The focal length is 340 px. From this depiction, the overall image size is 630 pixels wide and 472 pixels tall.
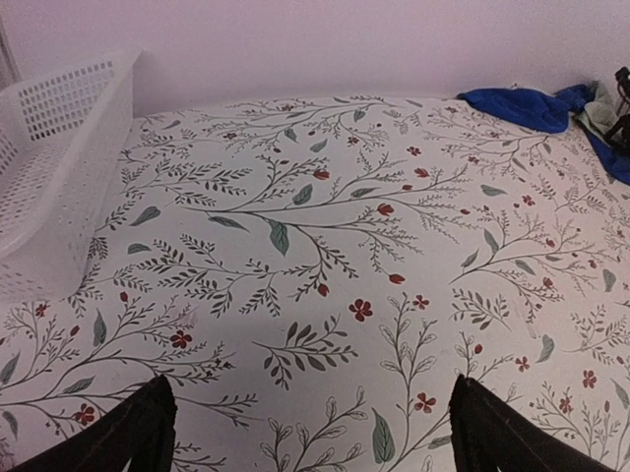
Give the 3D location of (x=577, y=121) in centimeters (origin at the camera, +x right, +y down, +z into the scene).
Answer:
(49.8, -20.5, 46.9)

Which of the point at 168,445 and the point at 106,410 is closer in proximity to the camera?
the point at 168,445

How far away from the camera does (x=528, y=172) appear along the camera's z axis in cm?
35.0

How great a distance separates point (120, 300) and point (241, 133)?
0.777 ft

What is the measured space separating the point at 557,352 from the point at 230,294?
0.257m

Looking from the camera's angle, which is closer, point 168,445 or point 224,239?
point 168,445

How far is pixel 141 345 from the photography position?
0.673 feet

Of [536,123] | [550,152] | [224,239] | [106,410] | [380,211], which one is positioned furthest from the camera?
[536,123]

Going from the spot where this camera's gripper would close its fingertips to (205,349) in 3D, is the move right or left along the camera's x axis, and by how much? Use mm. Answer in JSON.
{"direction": "left", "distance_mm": 72}

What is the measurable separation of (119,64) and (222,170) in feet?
0.739

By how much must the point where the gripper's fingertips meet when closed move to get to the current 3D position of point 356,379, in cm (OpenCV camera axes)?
(2.8, 4.2, 10.4)

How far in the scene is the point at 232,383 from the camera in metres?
0.193

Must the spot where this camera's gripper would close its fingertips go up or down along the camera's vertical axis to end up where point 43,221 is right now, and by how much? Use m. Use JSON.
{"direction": "up", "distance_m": 0.057}

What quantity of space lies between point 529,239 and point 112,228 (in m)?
0.396

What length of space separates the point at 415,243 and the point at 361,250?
0.048 m

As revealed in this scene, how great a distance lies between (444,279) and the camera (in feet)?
0.814

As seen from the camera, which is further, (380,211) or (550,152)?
(550,152)

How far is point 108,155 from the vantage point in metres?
0.290

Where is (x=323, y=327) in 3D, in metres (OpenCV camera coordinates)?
(0.008, 0.066, 0.222)

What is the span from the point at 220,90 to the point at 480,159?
0.359 m

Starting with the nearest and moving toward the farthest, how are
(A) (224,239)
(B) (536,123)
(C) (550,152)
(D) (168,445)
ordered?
(D) (168,445) < (A) (224,239) < (C) (550,152) < (B) (536,123)

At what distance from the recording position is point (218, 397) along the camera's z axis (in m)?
0.186

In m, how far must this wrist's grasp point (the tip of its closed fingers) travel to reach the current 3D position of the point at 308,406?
0.107

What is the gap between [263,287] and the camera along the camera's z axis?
9.52 inches

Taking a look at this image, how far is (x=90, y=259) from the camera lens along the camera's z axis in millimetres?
252

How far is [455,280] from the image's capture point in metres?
0.247

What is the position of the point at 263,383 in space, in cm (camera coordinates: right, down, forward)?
(-3.0, 9.6, 19.4)
